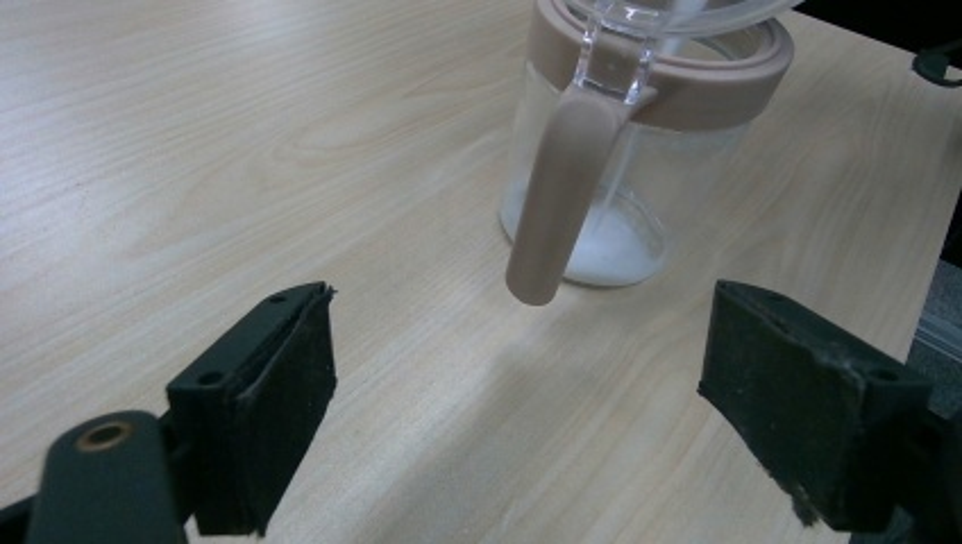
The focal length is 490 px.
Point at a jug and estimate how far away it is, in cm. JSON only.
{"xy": [652, 73], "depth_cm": 12.7}
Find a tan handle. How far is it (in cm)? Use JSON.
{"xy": [581, 130], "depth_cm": 11.9}
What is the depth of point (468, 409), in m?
0.16
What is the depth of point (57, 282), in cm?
17.3
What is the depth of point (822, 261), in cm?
22.5
